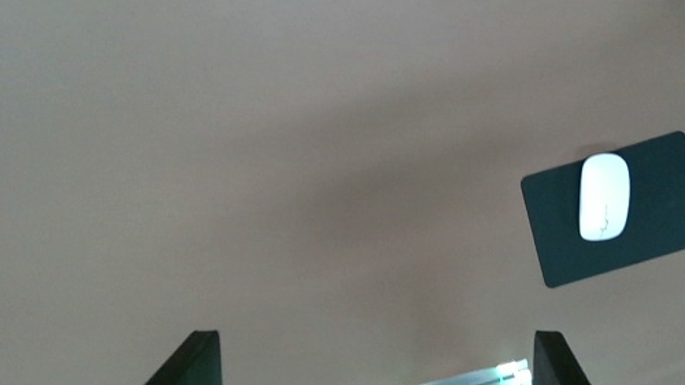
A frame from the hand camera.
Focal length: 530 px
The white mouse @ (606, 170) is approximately 6.0 centimetres in width.
